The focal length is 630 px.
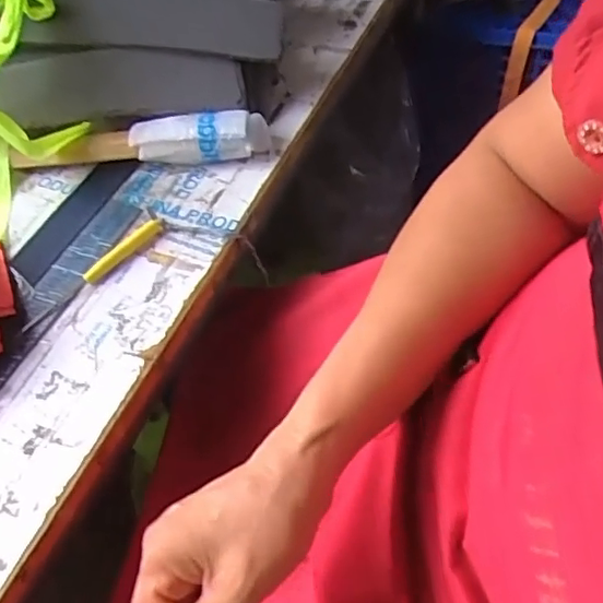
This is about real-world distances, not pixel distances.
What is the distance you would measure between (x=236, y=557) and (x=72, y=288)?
0.922 ft

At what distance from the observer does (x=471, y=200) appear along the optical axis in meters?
0.355

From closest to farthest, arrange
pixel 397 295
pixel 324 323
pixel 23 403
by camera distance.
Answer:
pixel 397 295
pixel 23 403
pixel 324 323

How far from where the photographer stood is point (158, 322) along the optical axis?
464 mm

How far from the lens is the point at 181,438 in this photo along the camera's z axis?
0.567m

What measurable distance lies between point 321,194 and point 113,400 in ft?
1.710

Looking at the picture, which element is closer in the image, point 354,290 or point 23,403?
point 23,403

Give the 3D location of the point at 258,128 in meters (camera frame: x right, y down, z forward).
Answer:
(-0.039, -0.155, 0.561)

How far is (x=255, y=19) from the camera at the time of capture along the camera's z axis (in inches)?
22.61

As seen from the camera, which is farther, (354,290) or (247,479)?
(354,290)

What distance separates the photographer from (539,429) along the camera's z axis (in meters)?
0.278

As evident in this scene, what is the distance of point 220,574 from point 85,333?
0.238 m

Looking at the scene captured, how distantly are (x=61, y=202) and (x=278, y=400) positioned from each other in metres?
0.257

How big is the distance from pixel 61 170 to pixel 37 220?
0.181ft

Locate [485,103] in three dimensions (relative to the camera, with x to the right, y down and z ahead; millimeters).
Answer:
(262, -282, 891)

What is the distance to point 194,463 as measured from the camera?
547 millimetres

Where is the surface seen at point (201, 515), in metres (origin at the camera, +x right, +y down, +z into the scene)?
(-0.047, 0.101, 0.296)

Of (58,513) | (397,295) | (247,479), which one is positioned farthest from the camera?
(58,513)

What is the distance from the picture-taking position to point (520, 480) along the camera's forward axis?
0.909 ft

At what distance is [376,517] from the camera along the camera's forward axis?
37.0cm

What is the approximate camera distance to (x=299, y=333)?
523 millimetres

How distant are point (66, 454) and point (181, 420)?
175mm

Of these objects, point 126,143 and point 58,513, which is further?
point 126,143
